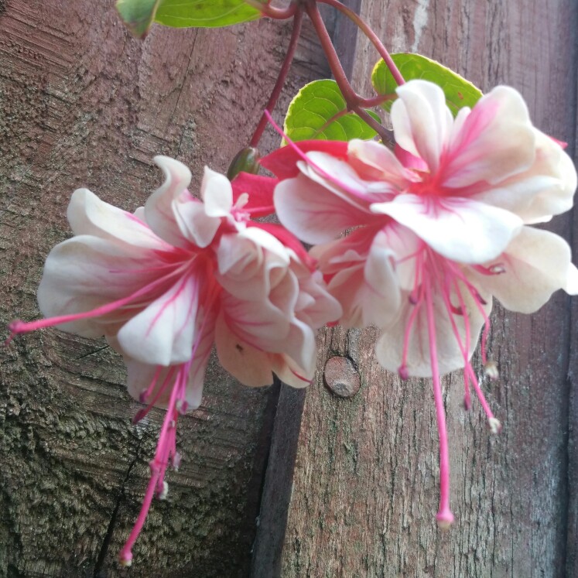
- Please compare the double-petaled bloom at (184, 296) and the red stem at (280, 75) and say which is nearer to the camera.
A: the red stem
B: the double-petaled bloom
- B
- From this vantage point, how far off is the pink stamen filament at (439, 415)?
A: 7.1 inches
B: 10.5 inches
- A
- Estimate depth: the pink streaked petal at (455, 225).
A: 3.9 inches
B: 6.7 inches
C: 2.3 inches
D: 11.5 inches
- B
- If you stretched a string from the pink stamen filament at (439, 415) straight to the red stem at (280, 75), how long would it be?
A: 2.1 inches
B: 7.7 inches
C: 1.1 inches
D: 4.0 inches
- D
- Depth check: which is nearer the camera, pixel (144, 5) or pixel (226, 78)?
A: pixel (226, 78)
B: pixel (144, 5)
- B
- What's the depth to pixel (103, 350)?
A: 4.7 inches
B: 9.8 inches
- B
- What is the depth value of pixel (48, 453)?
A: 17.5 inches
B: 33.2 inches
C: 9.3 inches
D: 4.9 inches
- C
